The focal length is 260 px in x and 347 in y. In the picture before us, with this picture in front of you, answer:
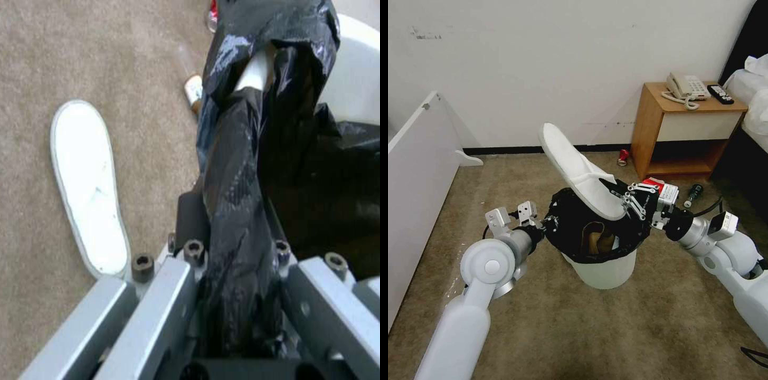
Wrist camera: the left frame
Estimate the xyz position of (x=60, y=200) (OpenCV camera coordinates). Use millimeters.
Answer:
(-229, 14, 462)

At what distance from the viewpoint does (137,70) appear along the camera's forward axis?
2.136ft

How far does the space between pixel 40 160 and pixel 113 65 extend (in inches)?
9.80

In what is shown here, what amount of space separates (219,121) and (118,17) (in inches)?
26.20

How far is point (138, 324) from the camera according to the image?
2.77 inches

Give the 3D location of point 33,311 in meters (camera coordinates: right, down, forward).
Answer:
(-0.237, 0.137, 0.395)

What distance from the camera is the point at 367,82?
17.7 cm

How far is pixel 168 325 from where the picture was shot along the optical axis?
74 millimetres

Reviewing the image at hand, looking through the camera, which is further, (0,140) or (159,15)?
(159,15)

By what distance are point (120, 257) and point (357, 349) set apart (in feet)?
1.470

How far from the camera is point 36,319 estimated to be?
395 mm

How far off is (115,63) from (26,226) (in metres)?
0.341

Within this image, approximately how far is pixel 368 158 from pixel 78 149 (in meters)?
0.445

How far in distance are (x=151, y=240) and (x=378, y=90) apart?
1.456 feet

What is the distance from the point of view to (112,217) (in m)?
0.481

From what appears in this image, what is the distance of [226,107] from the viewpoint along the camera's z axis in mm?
110

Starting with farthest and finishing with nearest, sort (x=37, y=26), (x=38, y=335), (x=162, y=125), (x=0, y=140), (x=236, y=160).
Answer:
(x=162, y=125)
(x=37, y=26)
(x=0, y=140)
(x=38, y=335)
(x=236, y=160)

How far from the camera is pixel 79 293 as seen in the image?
436 millimetres

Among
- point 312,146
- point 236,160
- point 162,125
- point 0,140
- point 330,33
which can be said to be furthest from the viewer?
point 162,125

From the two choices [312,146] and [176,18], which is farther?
[176,18]

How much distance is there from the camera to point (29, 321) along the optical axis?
0.389 metres

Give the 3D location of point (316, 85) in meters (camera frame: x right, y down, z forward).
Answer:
(0.065, -0.040, 0.130)
